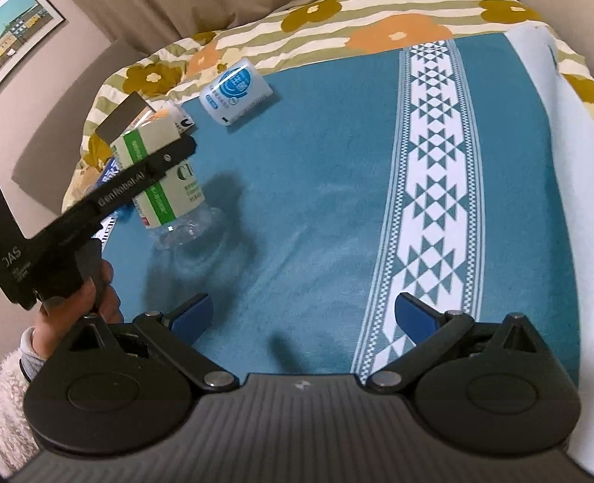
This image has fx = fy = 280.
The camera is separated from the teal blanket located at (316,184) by 9.1 inches.
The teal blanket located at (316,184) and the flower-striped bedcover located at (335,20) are 33.1 inches apart.
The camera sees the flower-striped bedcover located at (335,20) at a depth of 28.5 inches.
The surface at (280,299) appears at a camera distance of 7.9 inches.
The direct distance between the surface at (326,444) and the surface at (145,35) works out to 79.0 inches.
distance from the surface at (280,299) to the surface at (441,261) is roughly 4.4 inches
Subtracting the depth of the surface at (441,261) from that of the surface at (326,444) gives -4.8 inches.
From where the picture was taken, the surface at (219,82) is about 11.1 inches away.
